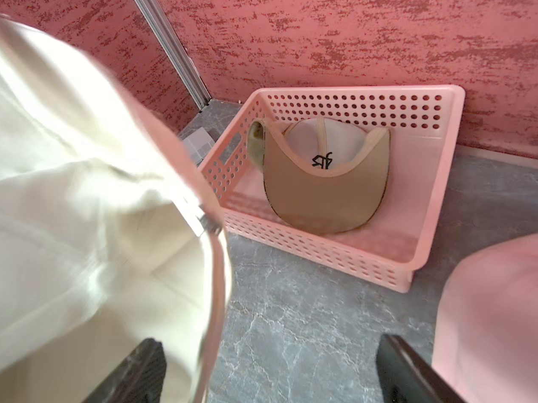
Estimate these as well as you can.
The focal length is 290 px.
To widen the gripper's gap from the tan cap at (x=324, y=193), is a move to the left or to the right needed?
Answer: left
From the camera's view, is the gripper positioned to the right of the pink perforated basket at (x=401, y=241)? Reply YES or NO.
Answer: NO
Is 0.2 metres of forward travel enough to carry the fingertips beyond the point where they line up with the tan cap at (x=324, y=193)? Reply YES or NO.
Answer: NO
